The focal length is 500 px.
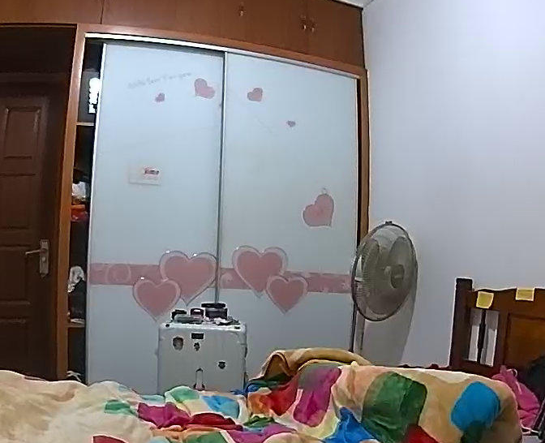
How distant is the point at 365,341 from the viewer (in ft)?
7.982

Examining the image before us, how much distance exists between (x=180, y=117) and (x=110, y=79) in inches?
15.43

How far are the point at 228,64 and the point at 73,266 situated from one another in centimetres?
127.9

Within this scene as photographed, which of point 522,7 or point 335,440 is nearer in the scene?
point 335,440

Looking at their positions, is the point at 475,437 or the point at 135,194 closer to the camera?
the point at 475,437

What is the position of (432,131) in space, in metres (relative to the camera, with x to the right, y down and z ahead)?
(0.738, -0.437, 2.213)

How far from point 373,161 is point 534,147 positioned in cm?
111.2

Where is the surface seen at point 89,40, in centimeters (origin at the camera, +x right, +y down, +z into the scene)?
(-85.2, -93.9, 225.0)

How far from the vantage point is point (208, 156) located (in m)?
2.419

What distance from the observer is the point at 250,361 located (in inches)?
91.64

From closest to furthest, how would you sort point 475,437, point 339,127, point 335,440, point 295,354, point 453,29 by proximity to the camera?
1. point 475,437
2. point 335,440
3. point 295,354
4. point 453,29
5. point 339,127

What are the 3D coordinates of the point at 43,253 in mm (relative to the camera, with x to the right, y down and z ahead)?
(-1276, 142, 2596)

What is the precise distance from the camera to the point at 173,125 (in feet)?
7.797

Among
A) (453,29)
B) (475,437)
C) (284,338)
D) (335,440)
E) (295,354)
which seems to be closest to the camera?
(475,437)

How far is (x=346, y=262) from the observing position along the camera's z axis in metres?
2.613

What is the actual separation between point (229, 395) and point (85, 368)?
1103 millimetres

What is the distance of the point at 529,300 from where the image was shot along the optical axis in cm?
156.7

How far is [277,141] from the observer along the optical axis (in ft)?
8.355

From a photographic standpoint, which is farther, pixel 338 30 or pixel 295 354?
pixel 338 30

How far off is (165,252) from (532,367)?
164.2cm

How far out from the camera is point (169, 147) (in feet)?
7.742

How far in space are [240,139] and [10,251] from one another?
1.413m

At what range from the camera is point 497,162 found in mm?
1820
